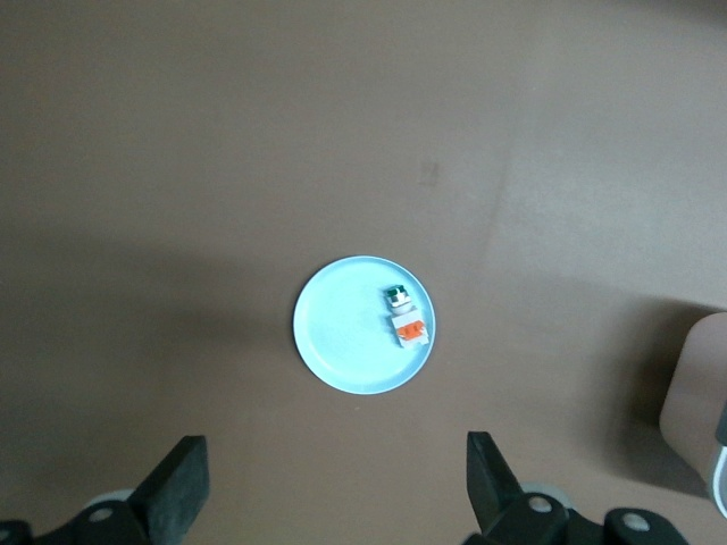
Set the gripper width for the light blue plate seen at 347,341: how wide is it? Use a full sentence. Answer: The estimated width of the light blue plate seen at 347,341 is 18.5 centimetres.
